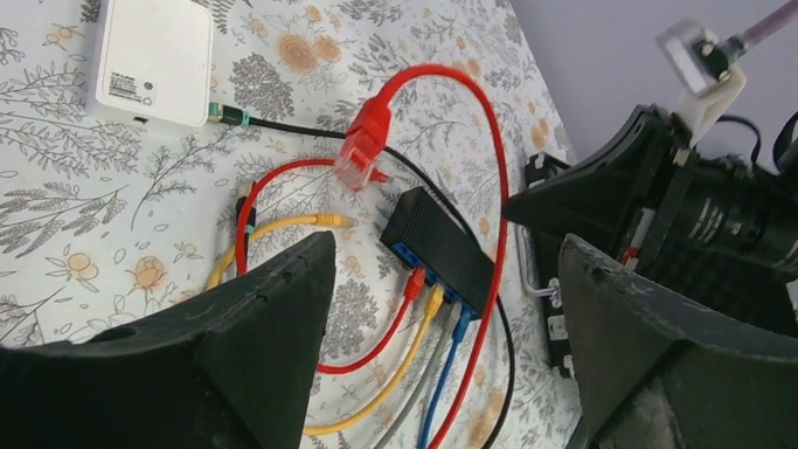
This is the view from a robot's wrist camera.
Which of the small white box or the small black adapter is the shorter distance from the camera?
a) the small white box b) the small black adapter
a) the small white box
